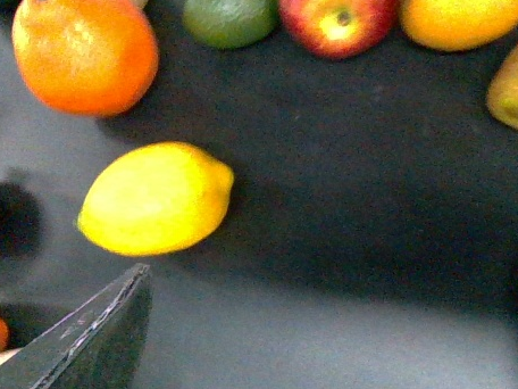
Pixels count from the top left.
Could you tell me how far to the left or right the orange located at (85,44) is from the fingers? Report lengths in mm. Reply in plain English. For the fingers to line up with the orange located at (85,44), the hand should shift 154 millimetres to the left.
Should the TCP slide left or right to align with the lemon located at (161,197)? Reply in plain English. The lemon located at (161,197) is positioned to the gripper's left.
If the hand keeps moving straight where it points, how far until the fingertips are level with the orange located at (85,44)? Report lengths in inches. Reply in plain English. Along the gripper's pointing direction, the orange located at (85,44) lies ahead of the fingertips by 8.9 inches.
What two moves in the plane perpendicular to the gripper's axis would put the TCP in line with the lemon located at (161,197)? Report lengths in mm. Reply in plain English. Aligning the claw with the lemon located at (161,197) in the gripper's own frame takes 92 millimetres to the left and 69 millimetres down.
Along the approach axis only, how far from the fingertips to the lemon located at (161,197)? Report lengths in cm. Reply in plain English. The approach-axis offset between the TCP and the lemon located at (161,197) is 14.4 centimetres.
